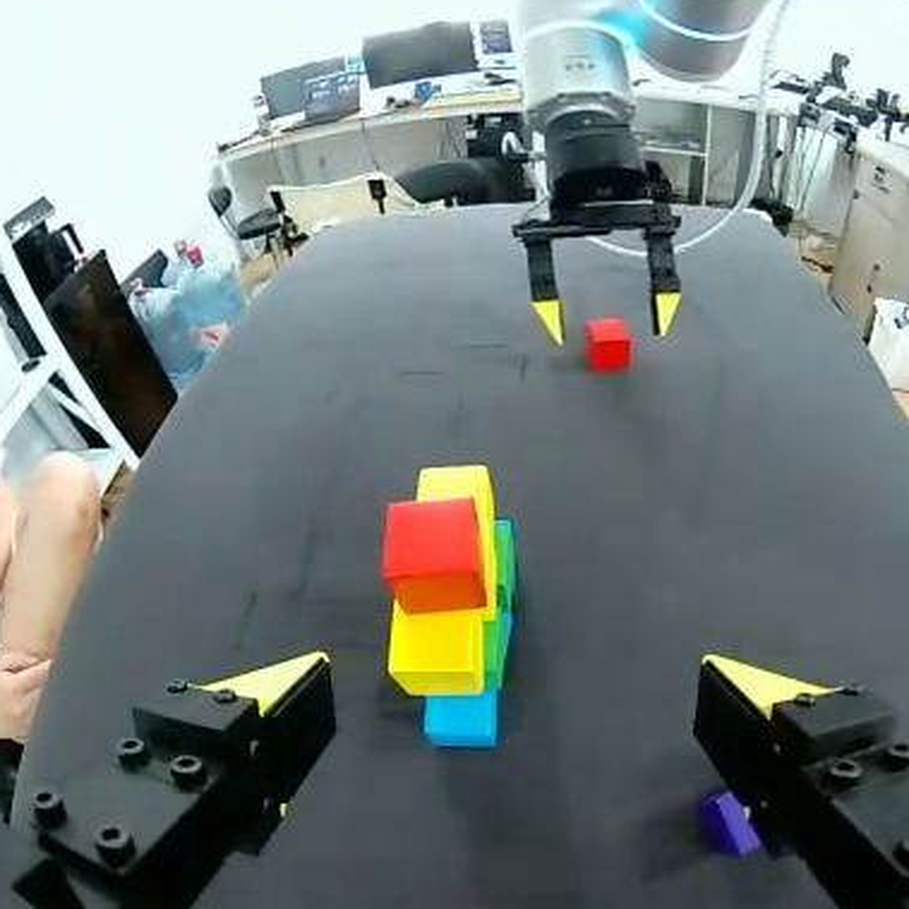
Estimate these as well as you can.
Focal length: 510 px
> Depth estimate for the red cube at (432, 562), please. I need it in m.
The estimated depth of the red cube at (432, 562) from the camera is 0.158 m.
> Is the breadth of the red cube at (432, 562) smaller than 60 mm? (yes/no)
yes
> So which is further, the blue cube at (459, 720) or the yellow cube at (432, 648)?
Between the blue cube at (459, 720) and the yellow cube at (432, 648), the object deeper in the scene is the blue cube.
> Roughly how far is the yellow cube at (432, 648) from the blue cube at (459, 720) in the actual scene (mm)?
The vector from the yellow cube at (432, 648) to the blue cube at (459, 720) has a length of 62 mm.
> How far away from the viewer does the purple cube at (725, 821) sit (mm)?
The estimated depth of the purple cube at (725, 821) from the camera is 164 mm.
